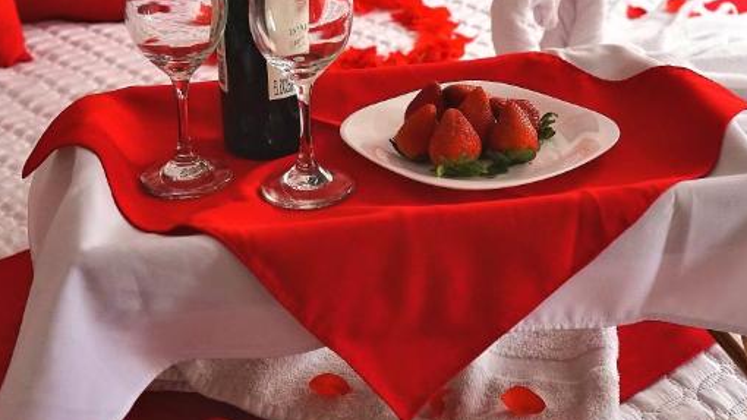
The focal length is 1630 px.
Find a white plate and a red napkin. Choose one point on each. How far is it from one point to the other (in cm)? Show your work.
White plate: pixel (547, 164), depth ≈ 121.4 cm
Red napkin: pixel (416, 233), depth ≈ 112.2 cm
Gap in the image plane ≈ 10.7 cm
Depth gap = 121.4 - 112.2 = 9.2 cm
Distance = sqrt(gap in the image plane^2 + depth gap^2) = sqrt(10.7^2 + 9.2^2) = 14.1 cm
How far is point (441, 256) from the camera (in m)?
1.126
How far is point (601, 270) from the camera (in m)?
1.152
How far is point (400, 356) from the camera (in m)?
1.128
